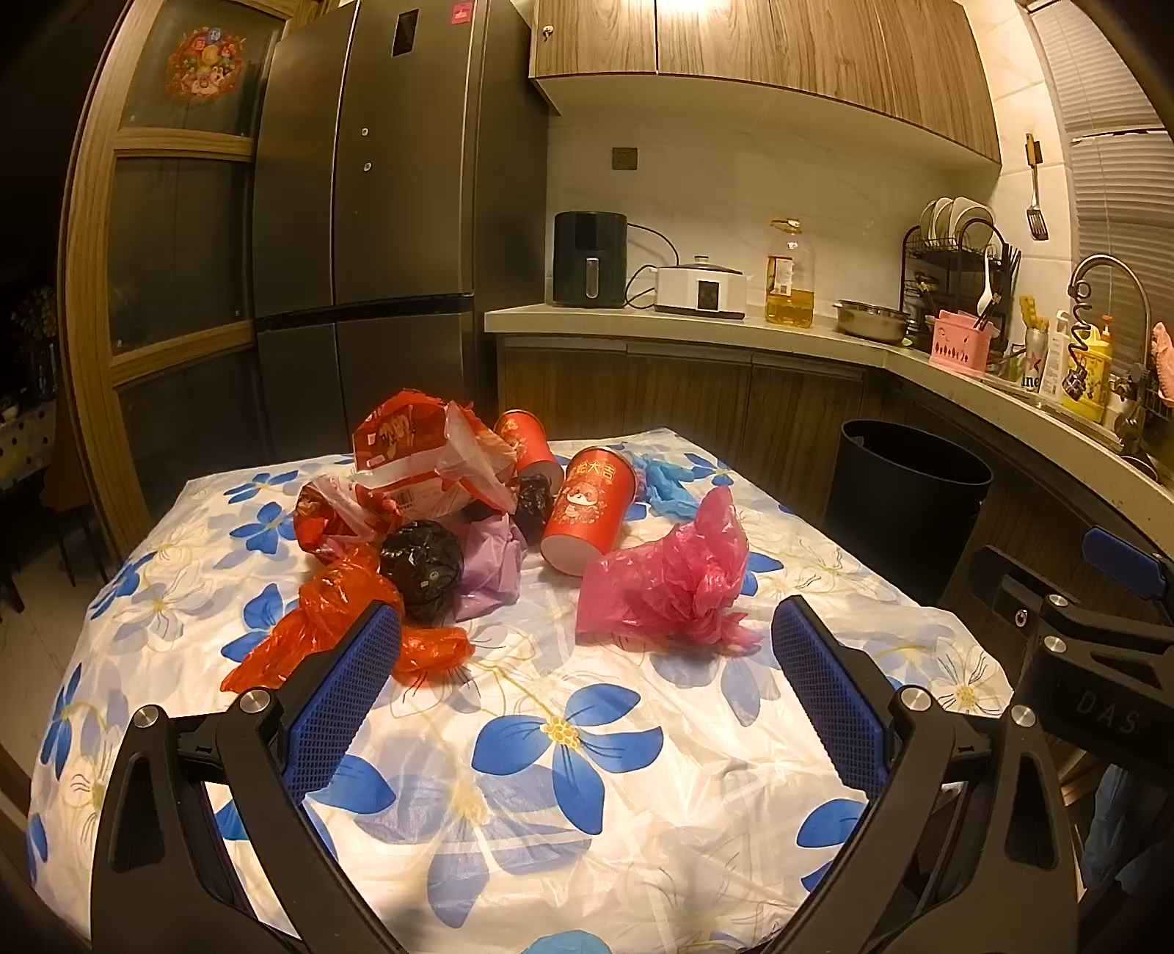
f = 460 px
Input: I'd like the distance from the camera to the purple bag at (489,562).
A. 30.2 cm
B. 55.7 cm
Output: A
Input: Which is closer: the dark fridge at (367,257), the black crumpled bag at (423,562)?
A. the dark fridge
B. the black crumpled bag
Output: B
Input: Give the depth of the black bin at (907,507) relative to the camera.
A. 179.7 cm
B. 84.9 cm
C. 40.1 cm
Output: C
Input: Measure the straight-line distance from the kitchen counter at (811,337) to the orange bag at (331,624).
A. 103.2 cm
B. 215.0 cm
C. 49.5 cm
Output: A
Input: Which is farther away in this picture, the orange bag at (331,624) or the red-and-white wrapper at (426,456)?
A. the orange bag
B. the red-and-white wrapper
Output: B
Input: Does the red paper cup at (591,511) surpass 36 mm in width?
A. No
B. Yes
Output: B
